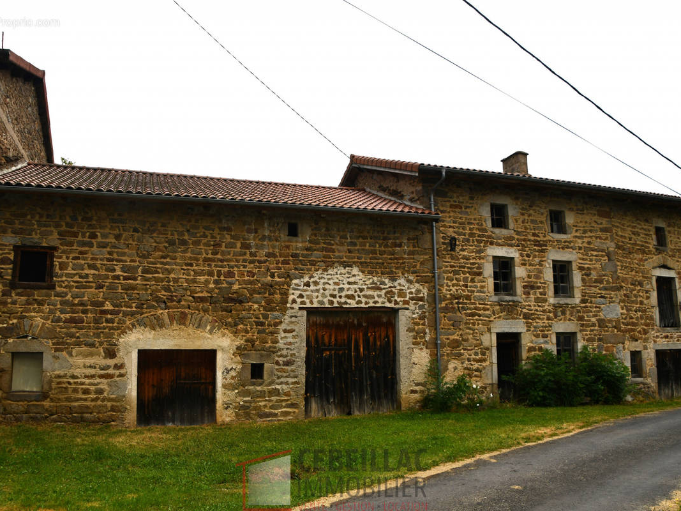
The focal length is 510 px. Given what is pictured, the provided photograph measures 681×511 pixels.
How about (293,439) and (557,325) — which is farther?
(557,325)

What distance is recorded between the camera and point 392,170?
12095mm

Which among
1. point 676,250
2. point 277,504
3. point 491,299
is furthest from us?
point 676,250

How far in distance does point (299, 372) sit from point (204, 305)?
2157mm

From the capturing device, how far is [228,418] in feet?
29.7

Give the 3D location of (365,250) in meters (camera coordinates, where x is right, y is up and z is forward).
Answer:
(0.50, 0.11, 10.37)

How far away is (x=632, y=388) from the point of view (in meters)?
12.4

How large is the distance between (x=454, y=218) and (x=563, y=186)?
2.92 m

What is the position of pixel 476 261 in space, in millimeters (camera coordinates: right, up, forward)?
(2998, -134, 11299)

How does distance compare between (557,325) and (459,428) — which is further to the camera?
(557,325)

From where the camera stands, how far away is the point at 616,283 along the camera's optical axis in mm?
12816

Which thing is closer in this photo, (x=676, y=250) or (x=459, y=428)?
(x=459, y=428)

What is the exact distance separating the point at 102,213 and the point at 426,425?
6.73 meters

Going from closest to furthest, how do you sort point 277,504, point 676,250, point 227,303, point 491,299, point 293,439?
1. point 277,504
2. point 293,439
3. point 227,303
4. point 491,299
5. point 676,250

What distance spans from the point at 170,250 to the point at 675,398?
13143 millimetres

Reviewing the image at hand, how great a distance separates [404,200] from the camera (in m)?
11.8

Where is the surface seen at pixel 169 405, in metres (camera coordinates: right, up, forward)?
(-2.99, -2.62, 8.85)

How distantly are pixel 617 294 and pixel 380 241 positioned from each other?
21.6ft

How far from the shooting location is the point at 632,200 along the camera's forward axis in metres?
13.5

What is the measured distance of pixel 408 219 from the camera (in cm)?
1079

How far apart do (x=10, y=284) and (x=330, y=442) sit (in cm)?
578

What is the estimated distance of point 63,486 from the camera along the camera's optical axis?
18.0ft

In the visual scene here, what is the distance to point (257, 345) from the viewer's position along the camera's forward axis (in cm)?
937
